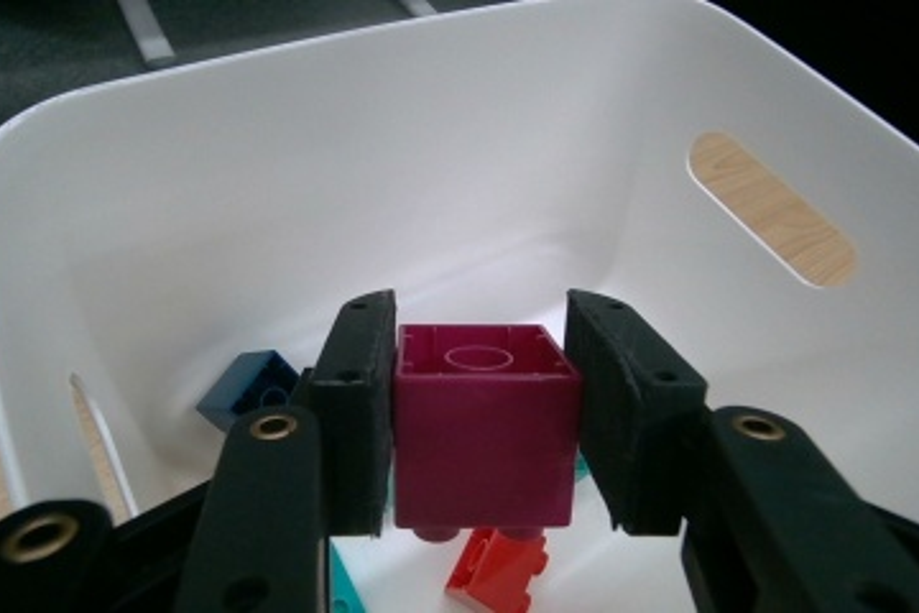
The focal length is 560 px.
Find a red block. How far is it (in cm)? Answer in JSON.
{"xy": [499, 563], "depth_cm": 21.3}
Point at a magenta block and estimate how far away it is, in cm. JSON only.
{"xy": [488, 379], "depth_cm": 9.4}
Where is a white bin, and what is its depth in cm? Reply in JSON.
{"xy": [440, 159], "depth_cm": 23.0}
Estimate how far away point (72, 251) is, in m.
0.154
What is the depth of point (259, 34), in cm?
146.4
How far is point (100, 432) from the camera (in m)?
0.151
